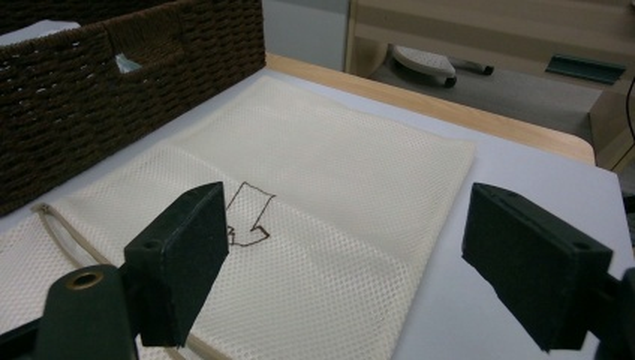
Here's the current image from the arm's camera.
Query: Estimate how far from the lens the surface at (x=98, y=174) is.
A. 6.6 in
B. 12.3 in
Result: B
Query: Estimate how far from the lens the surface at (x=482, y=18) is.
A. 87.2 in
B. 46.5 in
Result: B
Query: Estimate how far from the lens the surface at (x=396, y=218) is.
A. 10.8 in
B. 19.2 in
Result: A
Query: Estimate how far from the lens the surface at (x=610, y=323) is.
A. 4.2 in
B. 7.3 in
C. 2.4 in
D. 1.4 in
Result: C
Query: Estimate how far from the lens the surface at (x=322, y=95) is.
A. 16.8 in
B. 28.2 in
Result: A
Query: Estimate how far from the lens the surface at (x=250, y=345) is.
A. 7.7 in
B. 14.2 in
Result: A
